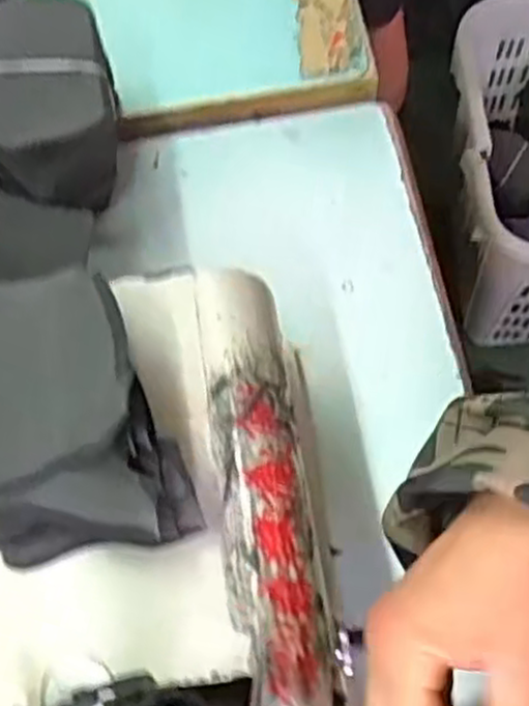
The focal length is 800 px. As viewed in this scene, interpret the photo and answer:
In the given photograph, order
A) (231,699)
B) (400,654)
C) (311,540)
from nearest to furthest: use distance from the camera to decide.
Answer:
(400,654) → (231,699) → (311,540)

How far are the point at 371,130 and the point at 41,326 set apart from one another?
37.6 centimetres

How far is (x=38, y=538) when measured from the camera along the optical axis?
15.06 inches

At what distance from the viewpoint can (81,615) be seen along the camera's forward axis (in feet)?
1.22

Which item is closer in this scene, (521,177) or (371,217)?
(371,217)

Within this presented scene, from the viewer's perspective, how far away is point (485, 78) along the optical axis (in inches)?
58.05

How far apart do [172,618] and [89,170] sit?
329 millimetres

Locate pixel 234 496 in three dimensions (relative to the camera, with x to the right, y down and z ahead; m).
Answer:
(-0.015, 0.073, 0.400)

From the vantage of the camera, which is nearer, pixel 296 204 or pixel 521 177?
pixel 296 204

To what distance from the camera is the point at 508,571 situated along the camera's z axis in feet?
0.94

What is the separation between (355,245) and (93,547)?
352 millimetres

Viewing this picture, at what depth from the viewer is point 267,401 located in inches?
16.82

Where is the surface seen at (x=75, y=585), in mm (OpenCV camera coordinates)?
(-92, 113, 378)

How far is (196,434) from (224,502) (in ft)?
0.12

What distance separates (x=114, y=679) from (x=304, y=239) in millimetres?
384

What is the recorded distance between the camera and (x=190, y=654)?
36.1cm

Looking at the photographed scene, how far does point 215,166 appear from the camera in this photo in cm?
66.5

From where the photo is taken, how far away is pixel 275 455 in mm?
415

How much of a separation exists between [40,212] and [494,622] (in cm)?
39.6

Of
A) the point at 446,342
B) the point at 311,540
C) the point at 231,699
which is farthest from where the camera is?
the point at 446,342

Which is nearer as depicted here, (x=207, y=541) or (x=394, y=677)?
(x=394, y=677)

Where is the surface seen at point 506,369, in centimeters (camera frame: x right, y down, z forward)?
(42.9, 3.5, 144.5)

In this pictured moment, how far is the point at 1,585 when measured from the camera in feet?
1.25
